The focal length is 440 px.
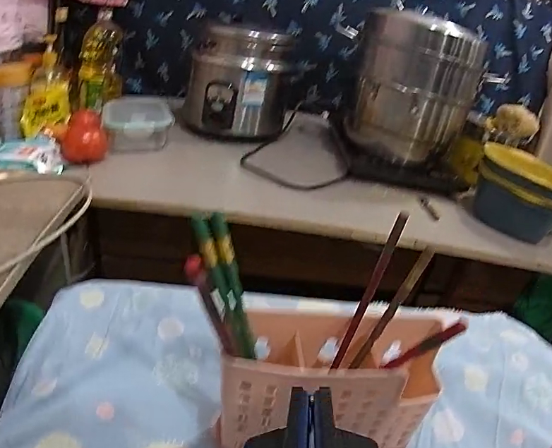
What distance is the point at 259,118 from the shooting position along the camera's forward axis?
96.6 centimetres

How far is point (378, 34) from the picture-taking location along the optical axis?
0.817 m

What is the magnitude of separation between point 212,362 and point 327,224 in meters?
0.343

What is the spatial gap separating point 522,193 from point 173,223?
27.32 inches

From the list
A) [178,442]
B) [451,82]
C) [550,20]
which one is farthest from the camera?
[550,20]

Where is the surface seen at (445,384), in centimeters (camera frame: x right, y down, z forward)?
(19.9, 18.6, 45.9)

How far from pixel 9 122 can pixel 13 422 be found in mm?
668

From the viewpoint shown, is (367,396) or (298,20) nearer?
(367,396)

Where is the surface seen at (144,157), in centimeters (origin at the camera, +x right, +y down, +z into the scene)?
(-26.7, -13.9, 85.1)

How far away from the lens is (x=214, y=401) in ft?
1.378

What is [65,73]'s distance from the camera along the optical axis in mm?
829

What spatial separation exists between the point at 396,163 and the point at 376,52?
0.244 m

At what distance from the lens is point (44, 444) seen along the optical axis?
1.088 feet

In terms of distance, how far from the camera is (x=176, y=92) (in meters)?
1.241

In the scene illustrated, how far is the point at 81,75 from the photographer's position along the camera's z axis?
0.917 metres

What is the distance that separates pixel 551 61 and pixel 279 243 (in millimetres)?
930

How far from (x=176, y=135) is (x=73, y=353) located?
64.6cm

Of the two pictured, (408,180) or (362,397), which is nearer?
(362,397)

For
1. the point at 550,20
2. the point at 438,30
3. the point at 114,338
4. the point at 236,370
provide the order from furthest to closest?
the point at 550,20, the point at 438,30, the point at 114,338, the point at 236,370

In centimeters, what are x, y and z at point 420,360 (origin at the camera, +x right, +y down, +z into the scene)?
(13.2, 12.4, 36.9)

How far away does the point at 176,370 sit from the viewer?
443 millimetres

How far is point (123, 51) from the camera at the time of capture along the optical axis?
117.0cm

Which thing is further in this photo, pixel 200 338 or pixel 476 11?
pixel 476 11
